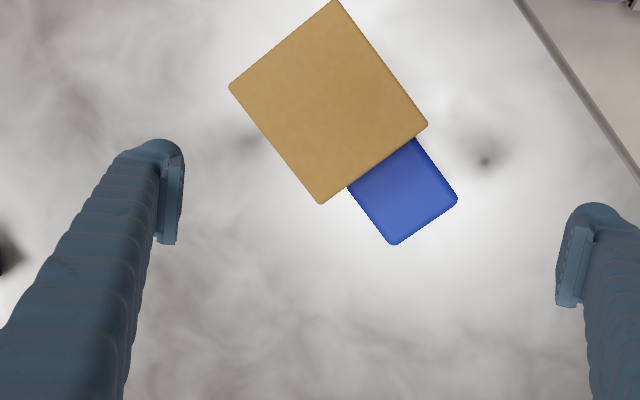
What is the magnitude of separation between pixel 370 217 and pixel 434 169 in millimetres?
56

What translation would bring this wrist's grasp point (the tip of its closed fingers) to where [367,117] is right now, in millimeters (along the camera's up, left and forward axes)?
(60, -5, 72)

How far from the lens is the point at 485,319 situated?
47.0 cm

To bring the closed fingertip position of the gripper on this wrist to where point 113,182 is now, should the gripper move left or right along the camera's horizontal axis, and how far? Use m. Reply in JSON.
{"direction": "left", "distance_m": 0.106}

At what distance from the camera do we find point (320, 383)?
494 mm

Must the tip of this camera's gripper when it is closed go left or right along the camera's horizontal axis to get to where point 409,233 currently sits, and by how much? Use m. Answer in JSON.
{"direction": "right", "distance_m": 0.039}

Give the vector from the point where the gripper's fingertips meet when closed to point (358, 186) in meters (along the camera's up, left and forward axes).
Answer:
(0.017, -0.002, 0.109)

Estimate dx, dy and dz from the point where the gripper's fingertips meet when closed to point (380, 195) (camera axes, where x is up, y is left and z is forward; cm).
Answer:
(1.1, -1.7, 10.9)

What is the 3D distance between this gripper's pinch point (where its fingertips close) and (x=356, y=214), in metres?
0.159

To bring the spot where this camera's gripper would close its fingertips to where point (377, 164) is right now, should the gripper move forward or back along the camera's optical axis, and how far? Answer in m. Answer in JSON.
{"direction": "forward", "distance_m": 0.105}

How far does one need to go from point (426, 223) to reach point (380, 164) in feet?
0.176

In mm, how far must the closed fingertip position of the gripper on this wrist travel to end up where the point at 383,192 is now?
111

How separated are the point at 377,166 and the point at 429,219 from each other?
53 millimetres

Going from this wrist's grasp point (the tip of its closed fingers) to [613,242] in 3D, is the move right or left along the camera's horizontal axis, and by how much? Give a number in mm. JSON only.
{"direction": "right", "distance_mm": 96}

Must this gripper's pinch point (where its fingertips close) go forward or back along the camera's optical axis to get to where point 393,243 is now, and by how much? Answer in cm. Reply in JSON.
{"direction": "forward", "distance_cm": 11.6}

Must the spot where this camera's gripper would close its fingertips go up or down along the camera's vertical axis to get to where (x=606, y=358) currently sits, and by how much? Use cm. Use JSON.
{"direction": "down", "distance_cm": 3.5}

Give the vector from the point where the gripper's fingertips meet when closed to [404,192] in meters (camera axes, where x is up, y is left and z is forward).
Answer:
(0.013, -0.034, 0.107)

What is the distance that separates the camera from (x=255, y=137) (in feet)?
1.495

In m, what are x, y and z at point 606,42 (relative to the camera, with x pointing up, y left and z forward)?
(0.326, -0.594, 1.210)

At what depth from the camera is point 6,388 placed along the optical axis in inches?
3.53
